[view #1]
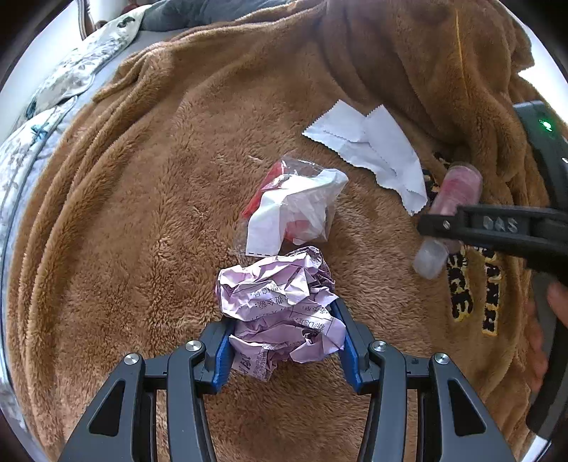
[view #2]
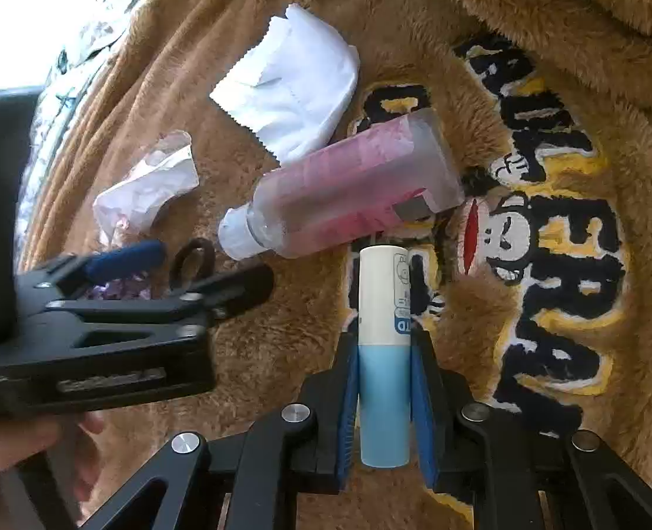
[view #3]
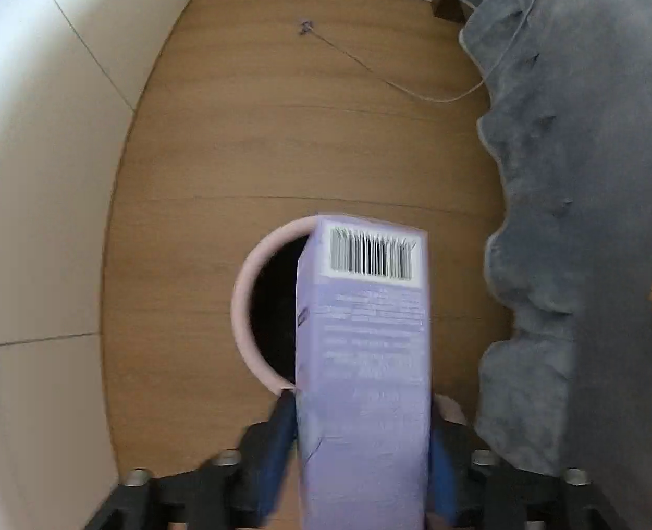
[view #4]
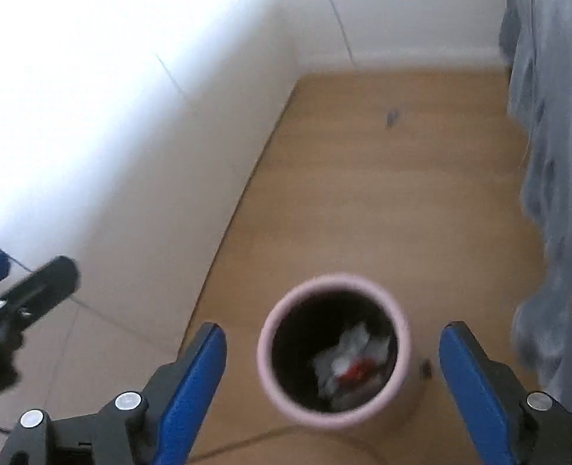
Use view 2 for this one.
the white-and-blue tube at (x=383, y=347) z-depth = 4.3 in.
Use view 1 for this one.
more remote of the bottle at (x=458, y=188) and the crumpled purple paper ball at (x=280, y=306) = The bottle.
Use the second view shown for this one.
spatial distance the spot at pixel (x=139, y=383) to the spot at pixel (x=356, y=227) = 4.1 in.
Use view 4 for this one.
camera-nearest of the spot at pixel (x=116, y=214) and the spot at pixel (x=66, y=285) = The spot at pixel (x=66, y=285).
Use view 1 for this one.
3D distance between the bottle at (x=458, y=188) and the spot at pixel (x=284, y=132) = 6.8 in.
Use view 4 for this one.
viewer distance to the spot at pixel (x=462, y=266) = 22.7 in.
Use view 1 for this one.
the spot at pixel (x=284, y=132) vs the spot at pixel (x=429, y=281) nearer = The spot at pixel (x=429, y=281).
